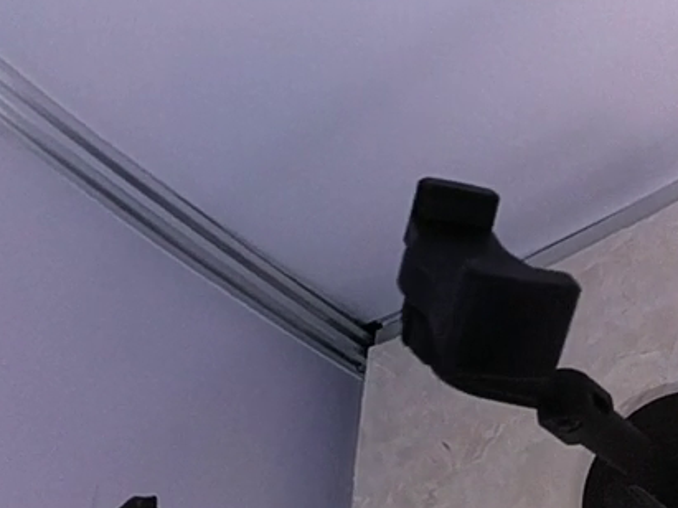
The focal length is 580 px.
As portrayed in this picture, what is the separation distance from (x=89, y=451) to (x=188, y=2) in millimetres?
292

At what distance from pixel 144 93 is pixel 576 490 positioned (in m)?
0.381

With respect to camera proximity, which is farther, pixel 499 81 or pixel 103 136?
pixel 103 136

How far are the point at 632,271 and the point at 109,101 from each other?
1.266 ft

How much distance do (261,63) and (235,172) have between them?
3.90 inches

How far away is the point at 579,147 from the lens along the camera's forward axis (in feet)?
1.229

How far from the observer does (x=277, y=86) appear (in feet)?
1.232

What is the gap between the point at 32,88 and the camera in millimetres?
390

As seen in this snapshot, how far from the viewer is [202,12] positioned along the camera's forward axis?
340 millimetres

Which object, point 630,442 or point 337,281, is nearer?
point 630,442

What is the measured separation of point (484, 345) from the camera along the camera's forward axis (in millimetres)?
114

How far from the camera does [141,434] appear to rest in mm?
376

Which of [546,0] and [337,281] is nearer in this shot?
[546,0]

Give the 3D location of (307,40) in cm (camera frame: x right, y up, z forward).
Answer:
(-2.1, 13.2, 34.6)

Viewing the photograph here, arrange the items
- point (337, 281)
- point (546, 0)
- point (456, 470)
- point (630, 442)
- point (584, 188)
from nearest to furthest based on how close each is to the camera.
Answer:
point (630, 442)
point (546, 0)
point (456, 470)
point (584, 188)
point (337, 281)

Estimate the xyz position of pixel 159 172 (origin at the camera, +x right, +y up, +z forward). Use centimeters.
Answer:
(-14.3, 6.4, 44.5)

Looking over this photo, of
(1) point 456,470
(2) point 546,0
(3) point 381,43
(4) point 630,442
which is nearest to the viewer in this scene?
(4) point 630,442

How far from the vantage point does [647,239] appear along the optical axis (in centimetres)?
35.5

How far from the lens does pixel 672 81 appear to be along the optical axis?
0.324m

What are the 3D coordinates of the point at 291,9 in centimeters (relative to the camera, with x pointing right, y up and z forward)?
(-3.0, 14.8, 33.1)

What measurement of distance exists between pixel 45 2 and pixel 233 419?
0.337 meters

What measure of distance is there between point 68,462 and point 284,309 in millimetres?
238

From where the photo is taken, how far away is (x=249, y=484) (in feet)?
1.387
